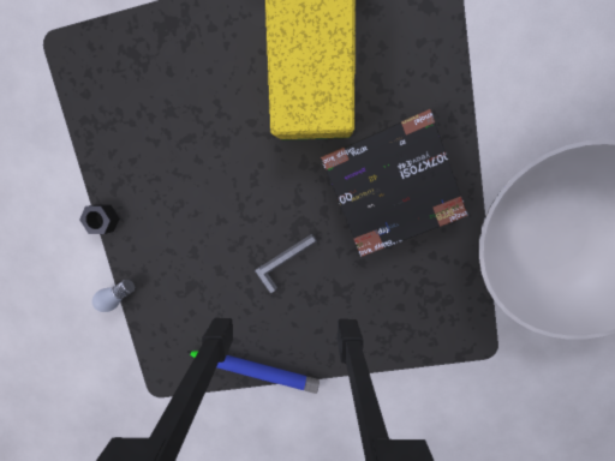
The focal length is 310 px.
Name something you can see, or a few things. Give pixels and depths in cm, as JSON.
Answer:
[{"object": "box", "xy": [395, 184], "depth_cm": 24.7}, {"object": "sponge", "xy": [311, 69], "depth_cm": 21.8}, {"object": "nut", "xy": [93, 221], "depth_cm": 29.1}, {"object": "hex key", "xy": [281, 259], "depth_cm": 28.0}, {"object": "bulb", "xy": [112, 295], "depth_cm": 28.8}, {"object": "bowl", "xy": [555, 243], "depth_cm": 26.0}]

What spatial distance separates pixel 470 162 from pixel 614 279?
0.145 metres

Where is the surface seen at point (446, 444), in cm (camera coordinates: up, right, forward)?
(-21.2, 13.7, 30.7)

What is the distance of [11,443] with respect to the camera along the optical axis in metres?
0.354

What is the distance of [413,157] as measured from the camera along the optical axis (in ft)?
0.794

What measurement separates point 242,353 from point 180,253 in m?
0.115

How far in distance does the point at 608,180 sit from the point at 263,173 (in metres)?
0.271

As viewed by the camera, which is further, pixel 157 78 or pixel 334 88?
pixel 157 78

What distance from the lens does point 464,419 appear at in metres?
0.301

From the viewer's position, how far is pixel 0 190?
0.300 metres

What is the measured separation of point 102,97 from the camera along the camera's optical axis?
0.275 metres

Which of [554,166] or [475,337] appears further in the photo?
[475,337]

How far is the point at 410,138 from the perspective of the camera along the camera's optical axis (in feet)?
0.787

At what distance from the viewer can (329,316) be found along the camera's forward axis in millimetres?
293

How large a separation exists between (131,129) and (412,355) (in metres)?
0.331

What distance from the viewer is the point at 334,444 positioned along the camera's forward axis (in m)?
0.318

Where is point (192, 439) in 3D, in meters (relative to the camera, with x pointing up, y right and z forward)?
(-0.224, -0.122, 0.332)

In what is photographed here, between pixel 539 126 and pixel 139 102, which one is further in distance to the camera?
pixel 139 102
